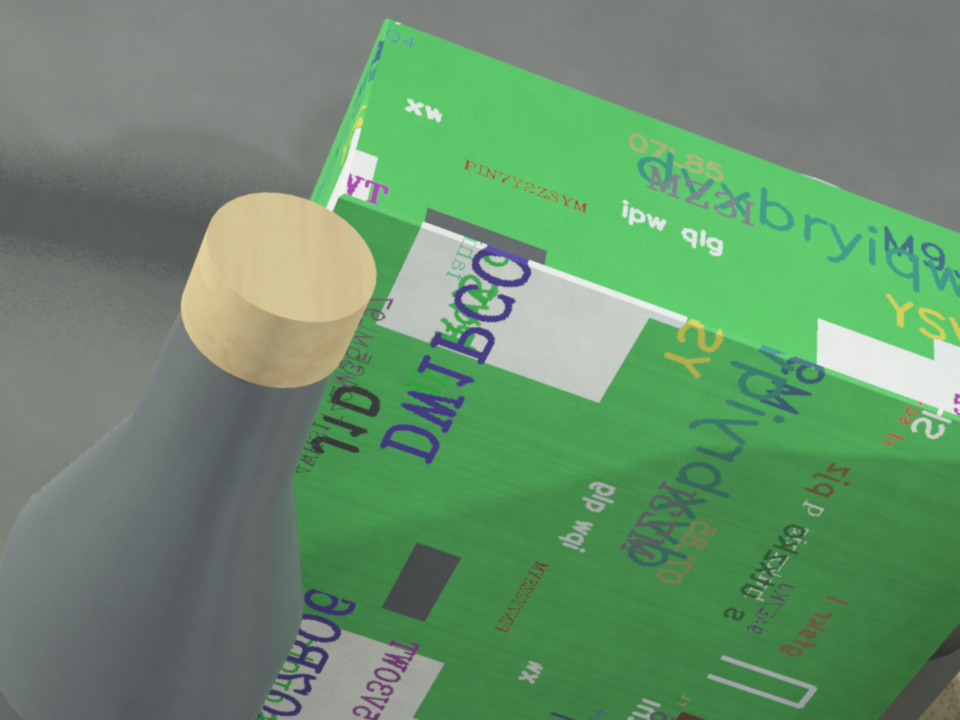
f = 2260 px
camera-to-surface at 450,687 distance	539 millimeters
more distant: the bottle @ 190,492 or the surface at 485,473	the surface at 485,473
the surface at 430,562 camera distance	509 millimeters
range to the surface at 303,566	516 millimeters
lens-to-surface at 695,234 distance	469 millimeters
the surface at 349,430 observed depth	483 millimeters
